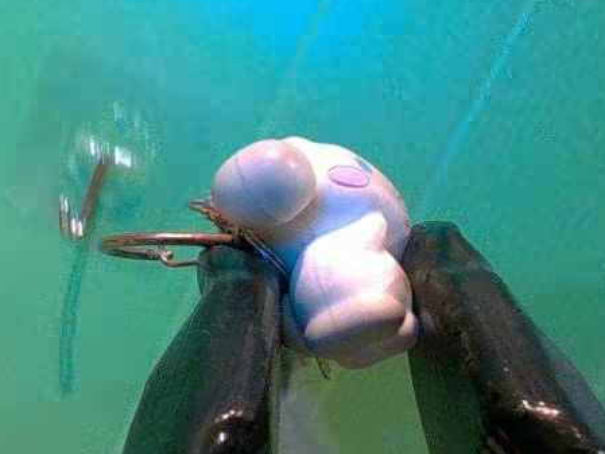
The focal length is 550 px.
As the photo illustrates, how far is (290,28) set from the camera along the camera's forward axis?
148 millimetres

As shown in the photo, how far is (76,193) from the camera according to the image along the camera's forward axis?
0.16 metres

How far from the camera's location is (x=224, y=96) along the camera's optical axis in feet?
0.50

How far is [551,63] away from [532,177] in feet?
0.10

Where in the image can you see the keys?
(318, 241)

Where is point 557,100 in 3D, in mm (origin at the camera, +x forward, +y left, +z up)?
(137, -64, 32)

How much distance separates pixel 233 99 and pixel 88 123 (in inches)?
1.75

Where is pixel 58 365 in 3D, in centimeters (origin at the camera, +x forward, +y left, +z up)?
(16.5, 7.4, -4.2)

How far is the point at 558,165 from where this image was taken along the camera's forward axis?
0.14 meters

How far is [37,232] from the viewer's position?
162 millimetres

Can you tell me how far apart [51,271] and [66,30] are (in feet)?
0.23

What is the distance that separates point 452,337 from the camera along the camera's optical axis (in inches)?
2.81

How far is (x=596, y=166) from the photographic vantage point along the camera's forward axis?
0.444 feet

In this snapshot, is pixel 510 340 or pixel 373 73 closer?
pixel 510 340

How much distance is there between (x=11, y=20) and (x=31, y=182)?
1.89 inches

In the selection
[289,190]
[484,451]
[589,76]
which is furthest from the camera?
[589,76]

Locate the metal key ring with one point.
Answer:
(156,241)

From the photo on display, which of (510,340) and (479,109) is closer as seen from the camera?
(510,340)

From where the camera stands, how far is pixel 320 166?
0.306ft
